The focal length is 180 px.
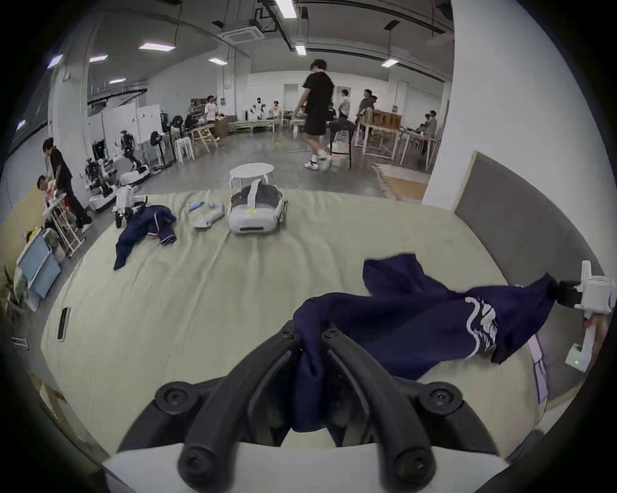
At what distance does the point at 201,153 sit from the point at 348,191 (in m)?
3.799

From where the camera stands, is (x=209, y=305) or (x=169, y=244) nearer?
(x=209, y=305)

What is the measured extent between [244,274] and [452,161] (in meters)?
1.316

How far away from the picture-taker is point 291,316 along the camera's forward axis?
1.214ft

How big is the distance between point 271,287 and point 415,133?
4.437m

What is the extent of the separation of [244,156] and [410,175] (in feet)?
10.344

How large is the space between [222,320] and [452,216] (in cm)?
110.6

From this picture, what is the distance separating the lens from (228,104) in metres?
5.100

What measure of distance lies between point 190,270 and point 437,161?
1.556 metres

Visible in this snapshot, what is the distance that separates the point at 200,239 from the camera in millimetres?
540

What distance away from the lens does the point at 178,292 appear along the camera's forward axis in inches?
15.17

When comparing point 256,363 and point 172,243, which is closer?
point 256,363

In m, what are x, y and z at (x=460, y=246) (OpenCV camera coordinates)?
(0.630, -0.003, 0.586)

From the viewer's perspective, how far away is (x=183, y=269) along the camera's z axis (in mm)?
442

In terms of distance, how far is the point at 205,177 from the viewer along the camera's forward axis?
2.351 meters

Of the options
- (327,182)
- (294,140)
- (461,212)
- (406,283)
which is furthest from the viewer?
(294,140)

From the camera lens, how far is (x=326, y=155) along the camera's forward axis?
2.537 meters

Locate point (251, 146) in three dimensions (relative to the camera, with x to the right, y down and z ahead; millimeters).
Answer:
(-1399, -2453, 3865)

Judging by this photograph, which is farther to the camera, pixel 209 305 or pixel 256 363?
pixel 209 305

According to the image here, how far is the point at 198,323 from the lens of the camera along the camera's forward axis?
0.336 m

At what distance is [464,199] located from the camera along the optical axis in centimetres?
71.4

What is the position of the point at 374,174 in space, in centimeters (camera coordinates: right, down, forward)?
(103.6, -115.1, 260.1)

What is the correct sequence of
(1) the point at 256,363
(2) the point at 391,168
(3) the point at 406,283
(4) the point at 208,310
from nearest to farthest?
(1) the point at 256,363 → (4) the point at 208,310 → (3) the point at 406,283 → (2) the point at 391,168
